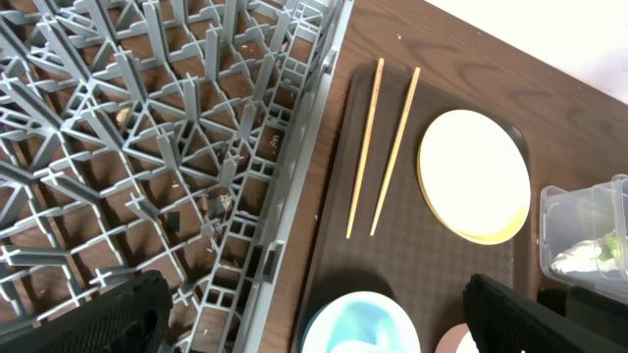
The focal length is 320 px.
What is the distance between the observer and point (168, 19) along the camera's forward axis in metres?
0.35

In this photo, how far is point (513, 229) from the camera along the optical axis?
0.42 meters

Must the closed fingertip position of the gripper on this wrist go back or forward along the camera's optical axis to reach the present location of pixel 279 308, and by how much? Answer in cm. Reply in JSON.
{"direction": "forward", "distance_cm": 22.7}

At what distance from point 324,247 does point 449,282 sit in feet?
0.56

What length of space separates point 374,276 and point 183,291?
0.658 ft

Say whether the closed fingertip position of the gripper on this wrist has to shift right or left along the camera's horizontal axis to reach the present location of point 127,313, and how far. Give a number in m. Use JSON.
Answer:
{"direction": "left", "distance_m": 0.046}

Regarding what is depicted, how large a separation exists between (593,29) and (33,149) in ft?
2.48

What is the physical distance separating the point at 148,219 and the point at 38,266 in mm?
92

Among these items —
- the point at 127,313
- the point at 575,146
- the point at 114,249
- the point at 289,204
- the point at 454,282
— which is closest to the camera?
the point at 127,313

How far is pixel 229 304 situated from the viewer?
300 millimetres

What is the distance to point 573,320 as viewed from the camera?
39.7cm

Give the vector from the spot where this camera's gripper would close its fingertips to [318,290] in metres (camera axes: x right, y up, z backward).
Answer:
(0.003, -0.087, -0.242)

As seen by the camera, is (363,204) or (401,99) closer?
(363,204)

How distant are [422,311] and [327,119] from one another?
0.837 feet

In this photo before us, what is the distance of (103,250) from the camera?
28.2 cm

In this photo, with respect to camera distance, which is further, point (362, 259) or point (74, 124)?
point (362, 259)

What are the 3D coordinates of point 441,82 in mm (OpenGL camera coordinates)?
(187, 141, -478)

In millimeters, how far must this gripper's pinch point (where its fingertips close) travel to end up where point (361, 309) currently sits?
252

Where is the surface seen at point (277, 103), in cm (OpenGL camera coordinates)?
(-4.6, 8.5, -36.8)

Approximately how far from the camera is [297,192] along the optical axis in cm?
25.5

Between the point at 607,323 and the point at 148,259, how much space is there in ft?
1.84

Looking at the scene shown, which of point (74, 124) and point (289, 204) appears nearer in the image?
point (289, 204)

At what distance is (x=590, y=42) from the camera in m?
0.52

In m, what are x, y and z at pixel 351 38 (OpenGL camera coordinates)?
(0.049, 0.192, -0.443)

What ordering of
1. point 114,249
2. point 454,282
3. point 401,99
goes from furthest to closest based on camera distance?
point 401,99 → point 454,282 → point 114,249

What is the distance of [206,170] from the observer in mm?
325

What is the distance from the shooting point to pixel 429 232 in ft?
1.31
